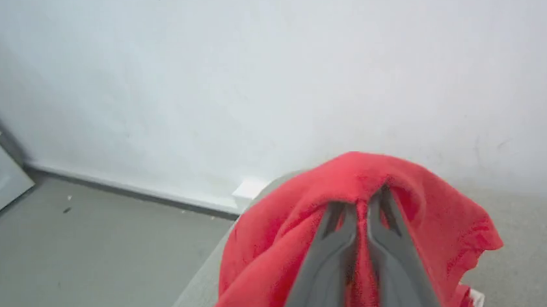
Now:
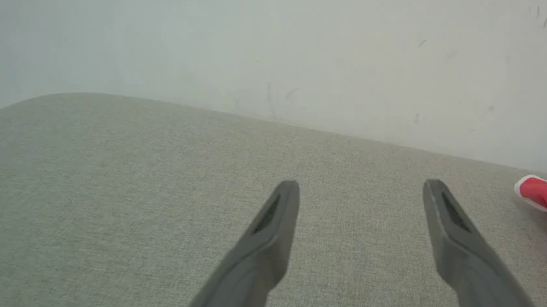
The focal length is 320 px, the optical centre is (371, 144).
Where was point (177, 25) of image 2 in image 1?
[398, 87]
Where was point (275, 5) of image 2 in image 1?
[513, 60]
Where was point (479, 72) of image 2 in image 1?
out of view
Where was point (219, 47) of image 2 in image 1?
[440, 105]
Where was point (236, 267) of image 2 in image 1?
on the gripper
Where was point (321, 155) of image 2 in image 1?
out of view
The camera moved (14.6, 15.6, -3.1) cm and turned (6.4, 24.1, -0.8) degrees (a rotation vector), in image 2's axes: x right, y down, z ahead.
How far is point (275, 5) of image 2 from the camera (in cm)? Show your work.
In image 1: (513, 60)
Lens distortion: small
Corrected for the turn = (513, 60) rotated by (-6.4, -24.1, 0.8) degrees = (369, 104)
Parallax in y = 104 - 5 = 99 px
Pixels from centre = 104 - 144 = -40 px
Depth = (focal length × move down - pixels from centre × move ahead) / parallax = (320 × 15.6 - (-40) × (-3.1)) / 99 = (4992 - 124) / 99 = 4868 / 99 = 49.2 cm
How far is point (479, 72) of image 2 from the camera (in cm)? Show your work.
In image 1: out of view, so can't triangulate
Estimated depth ≈ 53.5 cm
